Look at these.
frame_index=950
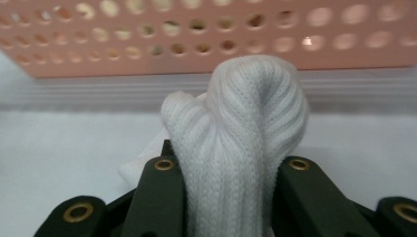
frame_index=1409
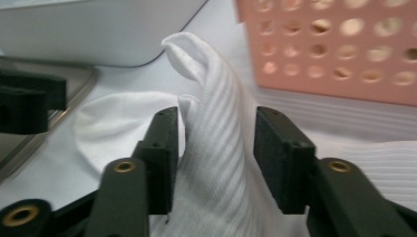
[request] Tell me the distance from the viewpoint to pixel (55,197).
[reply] approx. 0.162 metres
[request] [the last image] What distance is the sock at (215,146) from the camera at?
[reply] approx. 0.100 metres
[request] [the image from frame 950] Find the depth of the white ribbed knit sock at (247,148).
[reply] approx. 0.074 metres
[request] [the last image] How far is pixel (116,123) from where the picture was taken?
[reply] approx. 0.183 metres
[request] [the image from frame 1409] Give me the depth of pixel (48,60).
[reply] approx. 0.309 metres
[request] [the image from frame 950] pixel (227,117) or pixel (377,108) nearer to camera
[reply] pixel (227,117)
